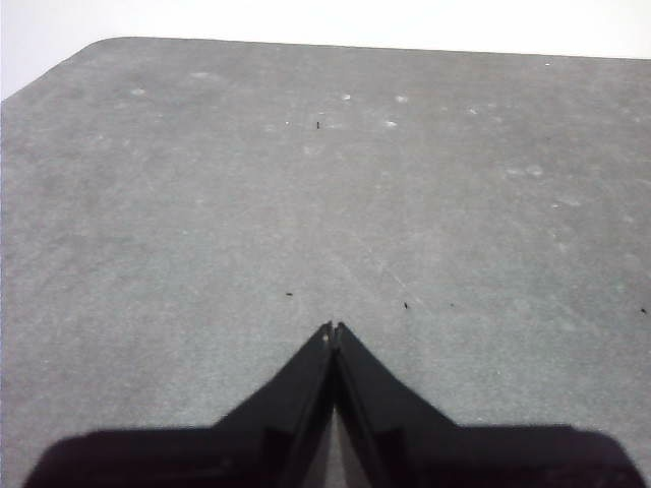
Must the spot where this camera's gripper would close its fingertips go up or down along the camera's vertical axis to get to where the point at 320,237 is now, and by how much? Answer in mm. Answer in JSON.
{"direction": "up", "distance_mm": 32}

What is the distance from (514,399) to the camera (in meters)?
0.236

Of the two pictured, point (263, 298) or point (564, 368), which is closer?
point (564, 368)

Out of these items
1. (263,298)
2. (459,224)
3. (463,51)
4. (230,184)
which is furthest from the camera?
(463,51)

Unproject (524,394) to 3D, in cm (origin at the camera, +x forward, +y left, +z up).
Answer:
(23.8, -9.8, -7.7)

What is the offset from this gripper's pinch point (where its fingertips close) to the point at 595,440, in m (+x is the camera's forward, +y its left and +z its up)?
(-0.077, -0.032, 0.003)

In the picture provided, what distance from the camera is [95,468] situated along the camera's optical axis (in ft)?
0.171

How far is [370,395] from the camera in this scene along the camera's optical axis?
0.089 m

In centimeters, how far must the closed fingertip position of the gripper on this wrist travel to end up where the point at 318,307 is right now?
14.7

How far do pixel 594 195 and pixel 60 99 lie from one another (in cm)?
54.7

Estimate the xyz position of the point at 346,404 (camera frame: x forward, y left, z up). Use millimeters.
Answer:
(98, -3, -34)

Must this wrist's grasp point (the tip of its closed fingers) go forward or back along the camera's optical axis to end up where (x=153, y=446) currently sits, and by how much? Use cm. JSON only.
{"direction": "back", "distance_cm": 7.8}

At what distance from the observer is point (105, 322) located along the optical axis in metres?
0.266

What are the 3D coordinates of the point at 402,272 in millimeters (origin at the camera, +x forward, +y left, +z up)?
(307, -46, -19)

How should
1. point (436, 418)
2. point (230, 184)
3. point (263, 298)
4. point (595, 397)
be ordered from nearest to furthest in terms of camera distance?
point (436, 418), point (595, 397), point (263, 298), point (230, 184)

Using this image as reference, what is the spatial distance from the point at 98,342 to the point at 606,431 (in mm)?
265

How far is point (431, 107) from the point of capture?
0.530m

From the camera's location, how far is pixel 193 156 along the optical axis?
0.421 m

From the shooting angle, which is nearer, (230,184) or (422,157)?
(230,184)

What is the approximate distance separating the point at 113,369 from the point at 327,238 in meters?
0.159

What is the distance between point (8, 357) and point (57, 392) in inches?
1.60

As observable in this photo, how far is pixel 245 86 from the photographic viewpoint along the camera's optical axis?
1.835 feet

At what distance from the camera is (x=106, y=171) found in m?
0.395

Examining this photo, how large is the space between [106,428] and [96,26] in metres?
0.656

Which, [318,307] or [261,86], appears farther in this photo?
[261,86]

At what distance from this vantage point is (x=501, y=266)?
1.033 ft

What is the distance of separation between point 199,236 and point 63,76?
38.8 centimetres
